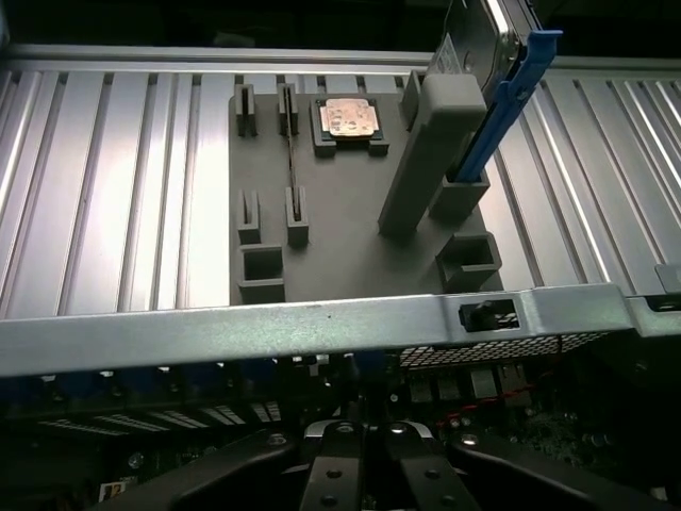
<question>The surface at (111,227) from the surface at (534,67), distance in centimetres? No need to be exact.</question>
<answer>32</answer>
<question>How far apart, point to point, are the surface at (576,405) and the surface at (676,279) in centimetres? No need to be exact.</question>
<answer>17</answer>
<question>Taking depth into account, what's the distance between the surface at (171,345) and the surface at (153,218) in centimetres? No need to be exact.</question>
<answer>25</answer>
